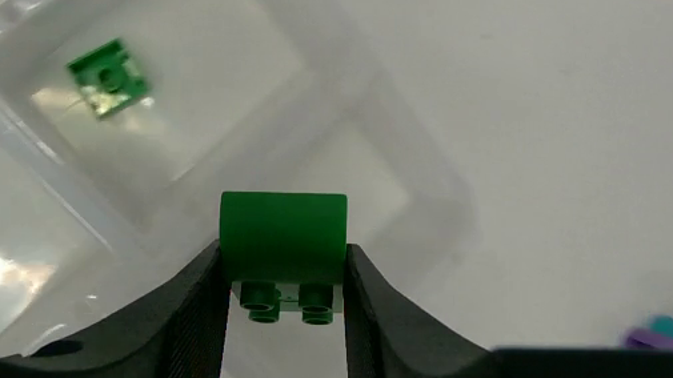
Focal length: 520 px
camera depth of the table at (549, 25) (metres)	0.403
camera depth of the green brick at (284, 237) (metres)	0.123
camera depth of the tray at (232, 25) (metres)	0.319
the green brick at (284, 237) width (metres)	0.030
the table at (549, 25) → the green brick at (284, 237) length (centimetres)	36.8
